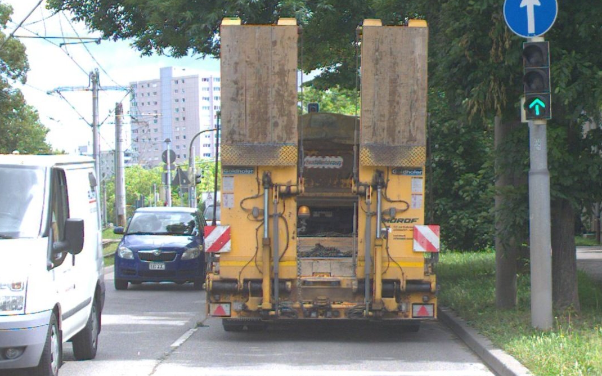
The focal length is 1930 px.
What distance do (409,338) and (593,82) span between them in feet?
11.6

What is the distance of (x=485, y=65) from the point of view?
2168cm

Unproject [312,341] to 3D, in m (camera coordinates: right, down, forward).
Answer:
(0.12, 1.68, 21.14)

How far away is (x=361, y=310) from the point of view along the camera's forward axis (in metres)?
20.6

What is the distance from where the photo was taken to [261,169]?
20461mm

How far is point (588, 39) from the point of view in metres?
21.5

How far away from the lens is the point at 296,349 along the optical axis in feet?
65.3

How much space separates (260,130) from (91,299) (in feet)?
12.9

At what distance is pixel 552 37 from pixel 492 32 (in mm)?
1617

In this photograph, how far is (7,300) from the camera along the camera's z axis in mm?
15424

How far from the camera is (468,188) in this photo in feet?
164

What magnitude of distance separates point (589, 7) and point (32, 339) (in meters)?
8.29

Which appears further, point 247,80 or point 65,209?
point 247,80

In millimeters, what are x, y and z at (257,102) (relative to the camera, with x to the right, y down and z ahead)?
(-461, -897, 20388)

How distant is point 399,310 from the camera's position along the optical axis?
66.8 feet

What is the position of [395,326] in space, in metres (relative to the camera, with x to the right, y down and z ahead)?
(1.08, 1.57, 22.01)

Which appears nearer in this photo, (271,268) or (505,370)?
(505,370)

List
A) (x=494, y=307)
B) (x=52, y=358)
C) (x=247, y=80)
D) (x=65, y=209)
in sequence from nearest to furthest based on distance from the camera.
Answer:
(x=52, y=358) → (x=65, y=209) → (x=247, y=80) → (x=494, y=307)

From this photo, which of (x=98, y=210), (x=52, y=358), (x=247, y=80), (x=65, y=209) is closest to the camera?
(x=52, y=358)

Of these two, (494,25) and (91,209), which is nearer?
(91,209)

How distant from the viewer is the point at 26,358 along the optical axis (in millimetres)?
15531

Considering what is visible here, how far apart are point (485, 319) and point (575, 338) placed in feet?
14.7

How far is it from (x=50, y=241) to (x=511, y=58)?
7401mm
